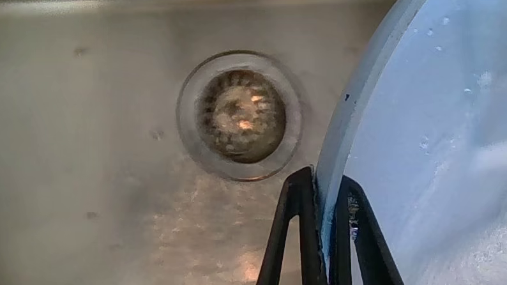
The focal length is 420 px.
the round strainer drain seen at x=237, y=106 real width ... 10.7 cm
